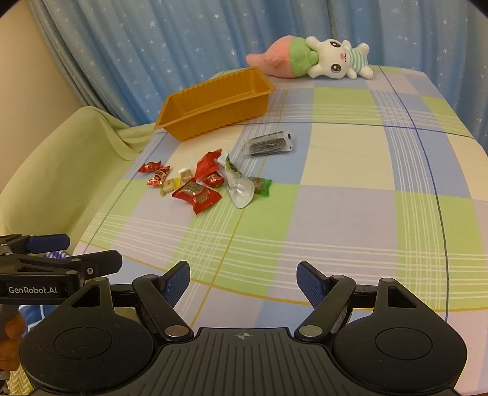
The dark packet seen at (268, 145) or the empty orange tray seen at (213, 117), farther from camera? The empty orange tray.
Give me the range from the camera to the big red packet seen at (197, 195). Approximately 34.5 centimeters.
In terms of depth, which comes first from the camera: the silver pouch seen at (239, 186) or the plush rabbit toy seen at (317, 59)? The silver pouch.
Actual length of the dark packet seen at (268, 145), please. Approximately 8.9 centimeters.
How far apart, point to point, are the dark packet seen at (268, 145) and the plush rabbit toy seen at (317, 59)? Approximately 36.6 centimeters.
